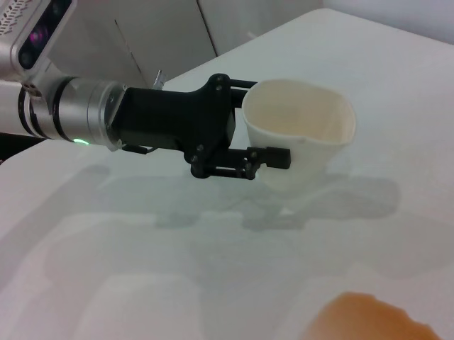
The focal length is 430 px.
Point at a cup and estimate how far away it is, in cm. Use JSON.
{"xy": [301, 117], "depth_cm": 34.6}
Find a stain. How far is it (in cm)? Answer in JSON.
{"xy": [355, 316], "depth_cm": 30.2}
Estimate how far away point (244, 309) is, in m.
0.33
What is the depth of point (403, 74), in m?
0.52
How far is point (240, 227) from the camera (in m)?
0.40
